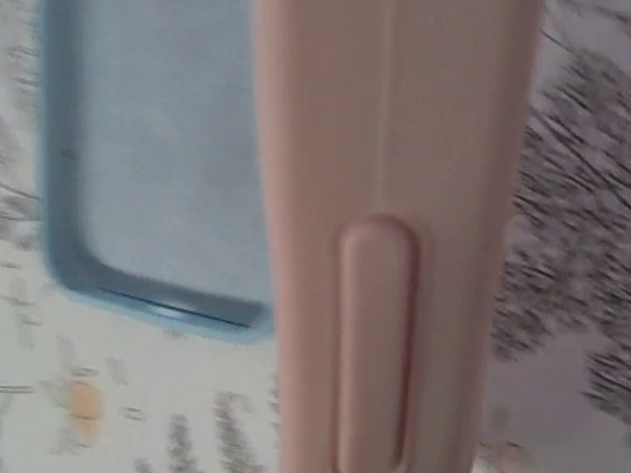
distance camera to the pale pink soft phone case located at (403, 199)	43 mm.
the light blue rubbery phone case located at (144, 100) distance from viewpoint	180 mm.
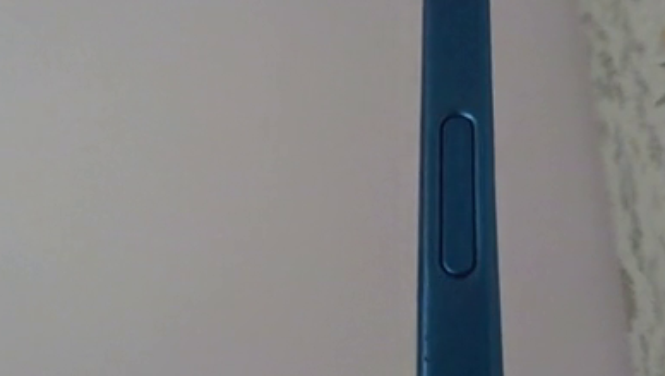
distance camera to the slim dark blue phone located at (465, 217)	77 mm.
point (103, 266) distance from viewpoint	555 mm.
